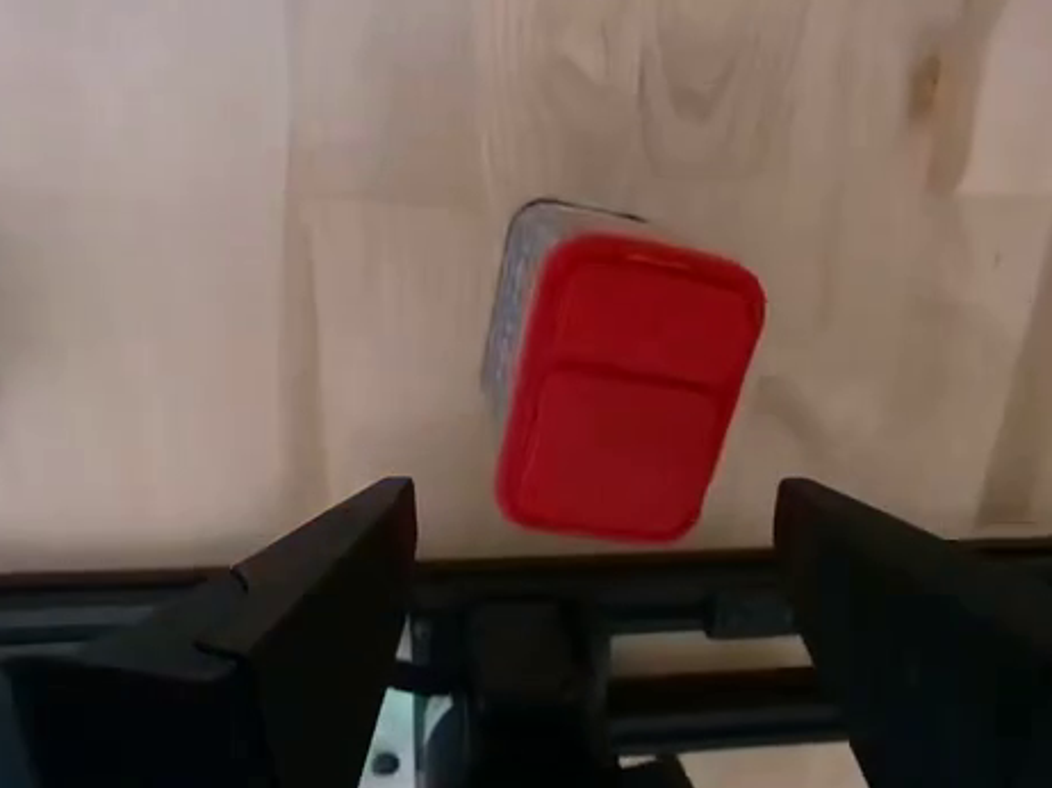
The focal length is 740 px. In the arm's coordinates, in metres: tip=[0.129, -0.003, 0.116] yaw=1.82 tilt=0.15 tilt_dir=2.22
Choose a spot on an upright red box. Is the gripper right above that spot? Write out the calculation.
Upright red box: at (618, 383)
Going straight down, the gripper lands at: (552, 433)
Error right in the image ≈ 0.013 m
Error up in the image ≈ 0.010 m
Image right, in the arm's axes = (cos(yaw), sin(yaw)) = (cos(1.82), sin(1.82)) = (-0.247, 0.969)
Image up, in the arm's axes = (-sin(yaw), cos(yaw)) = (-0.969, -0.247)
Move = error right × image right + error up × image up = 0.013 × (-0.247, 0.969) + 0.010 × (-0.969, -0.247) = (-0.013, 0.010) m
Target = tip + move = (0.129, -0.003) + (-0.013, 0.010) = (0.116, 0.007) m
Length of the move = √((-0.013)² + 0.010²) = 0.016 m
Lined up (within 0.02 m)? 0.016 < 0.02, so yes
